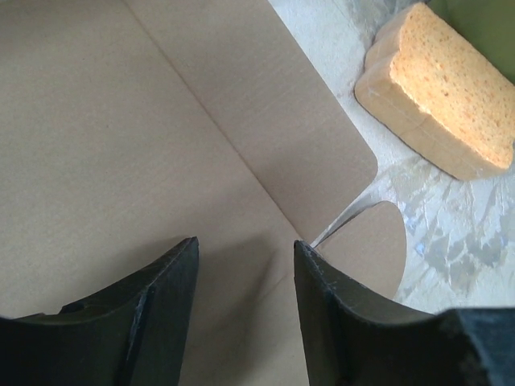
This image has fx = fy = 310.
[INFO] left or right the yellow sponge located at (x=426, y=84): Right.
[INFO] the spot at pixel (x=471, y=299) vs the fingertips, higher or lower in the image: Lower.
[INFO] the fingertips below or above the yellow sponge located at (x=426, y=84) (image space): Below.
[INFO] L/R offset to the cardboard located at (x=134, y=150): Left by 5.2 cm.
